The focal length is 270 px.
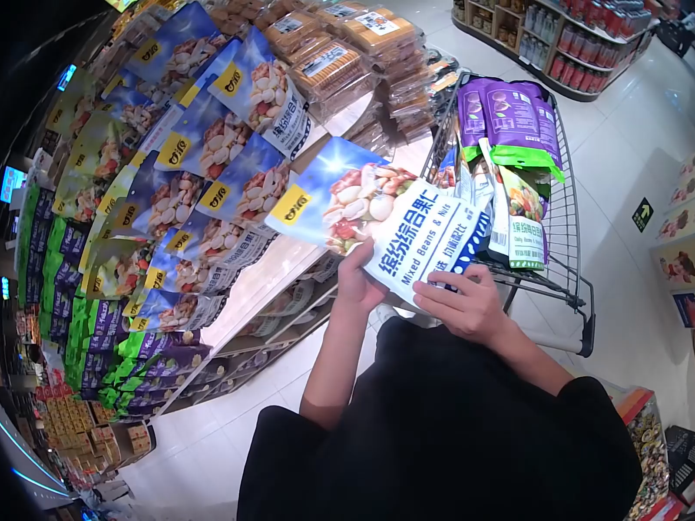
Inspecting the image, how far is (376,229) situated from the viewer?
1.250ft

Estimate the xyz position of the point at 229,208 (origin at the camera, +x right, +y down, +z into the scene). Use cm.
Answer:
(-27.7, -12.0, 57.1)

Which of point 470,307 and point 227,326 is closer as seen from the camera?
point 470,307

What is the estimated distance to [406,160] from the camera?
915 millimetres

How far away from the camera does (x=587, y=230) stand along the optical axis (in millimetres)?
1020

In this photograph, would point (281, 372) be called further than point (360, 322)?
Yes

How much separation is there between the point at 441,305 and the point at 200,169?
50.9 centimetres

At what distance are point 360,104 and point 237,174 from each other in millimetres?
358

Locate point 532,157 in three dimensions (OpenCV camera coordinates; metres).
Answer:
(0.487, -0.282, 0.547)

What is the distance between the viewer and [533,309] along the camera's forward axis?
1.129m

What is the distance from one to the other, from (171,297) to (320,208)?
0.503 m

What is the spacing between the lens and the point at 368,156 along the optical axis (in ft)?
1.491

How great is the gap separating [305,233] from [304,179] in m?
0.105

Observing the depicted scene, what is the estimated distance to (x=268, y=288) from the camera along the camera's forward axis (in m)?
0.800

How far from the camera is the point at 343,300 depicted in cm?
38.5

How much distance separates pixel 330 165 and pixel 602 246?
1582 mm

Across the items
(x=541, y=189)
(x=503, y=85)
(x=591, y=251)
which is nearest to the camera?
(x=503, y=85)

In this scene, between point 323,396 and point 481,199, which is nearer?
point 323,396

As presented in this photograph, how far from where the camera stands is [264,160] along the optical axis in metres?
0.554

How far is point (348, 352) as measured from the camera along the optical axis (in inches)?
15.31

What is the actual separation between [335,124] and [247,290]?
556mm

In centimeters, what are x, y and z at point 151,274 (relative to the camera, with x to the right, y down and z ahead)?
(-50.8, 3.2, 55.3)

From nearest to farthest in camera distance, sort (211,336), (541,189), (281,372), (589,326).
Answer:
(589,326) → (541,189) → (211,336) → (281,372)
